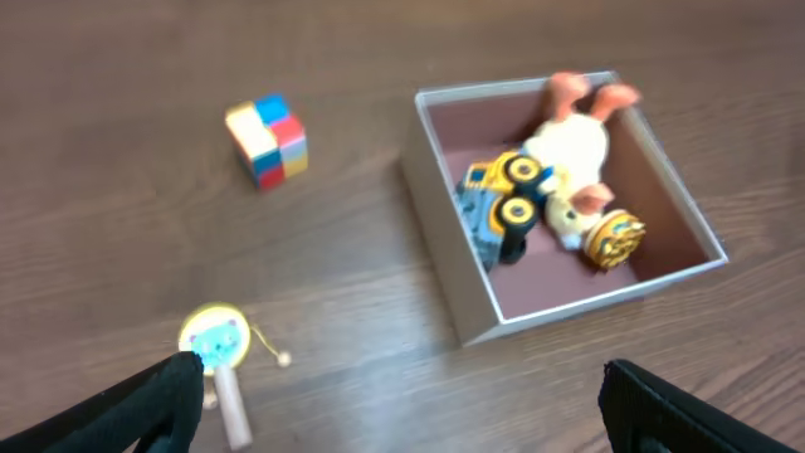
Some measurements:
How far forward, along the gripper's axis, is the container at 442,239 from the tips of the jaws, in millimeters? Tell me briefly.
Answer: Close to 219mm.
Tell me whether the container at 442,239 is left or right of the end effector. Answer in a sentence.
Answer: Pretty sure it's right.
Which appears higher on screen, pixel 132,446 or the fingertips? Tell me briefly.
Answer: The fingertips are higher in the image.
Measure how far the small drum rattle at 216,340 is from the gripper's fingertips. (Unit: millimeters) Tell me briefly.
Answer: 251mm in a straight line.
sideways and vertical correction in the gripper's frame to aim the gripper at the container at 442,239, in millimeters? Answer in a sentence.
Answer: The in-plane displacement from the gripper axis to the container at 442,239 amounts to 31mm right and 80mm down.
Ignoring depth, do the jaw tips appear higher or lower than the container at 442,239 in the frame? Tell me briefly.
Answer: The jaw tips are lower in the frame.
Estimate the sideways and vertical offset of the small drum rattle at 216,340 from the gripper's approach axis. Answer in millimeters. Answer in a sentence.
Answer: It's 137mm left and 134mm down in the gripper's frame.
